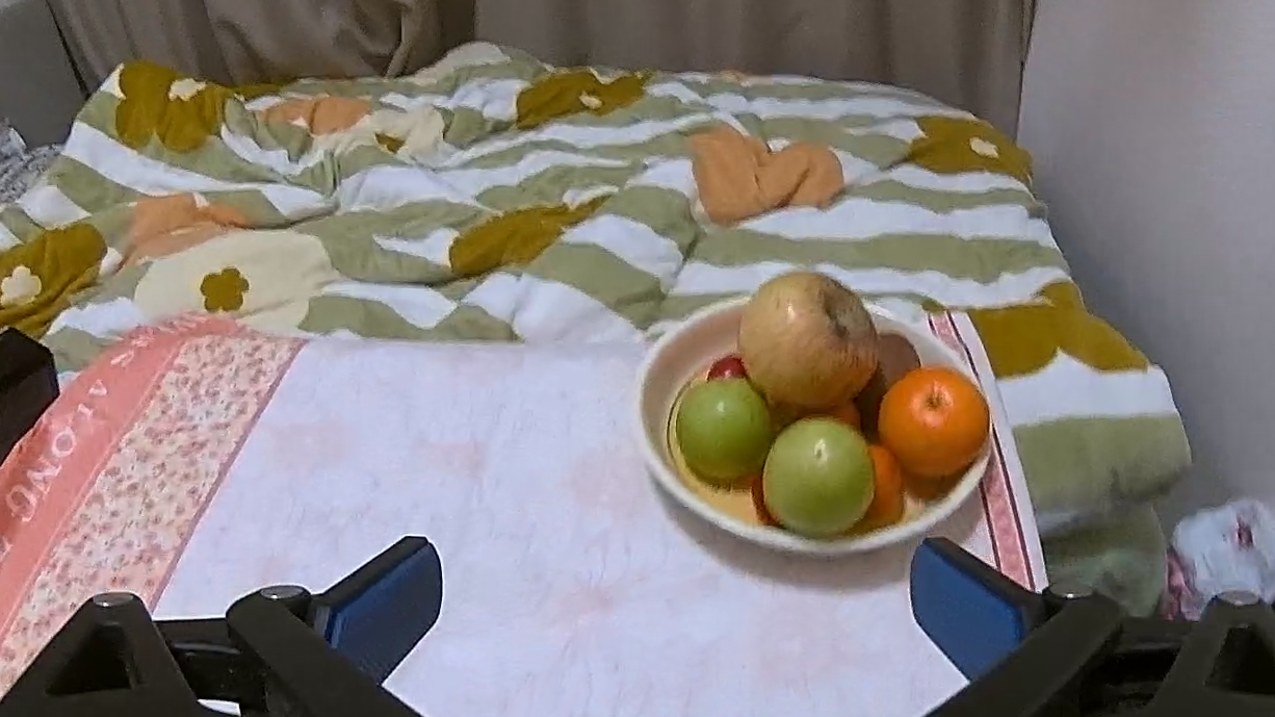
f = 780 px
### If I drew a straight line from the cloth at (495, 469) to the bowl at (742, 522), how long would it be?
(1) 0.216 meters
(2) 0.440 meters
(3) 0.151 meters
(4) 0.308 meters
(3) 0.151 meters

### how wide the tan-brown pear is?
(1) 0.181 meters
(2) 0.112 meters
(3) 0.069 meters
(3) 0.069 meters

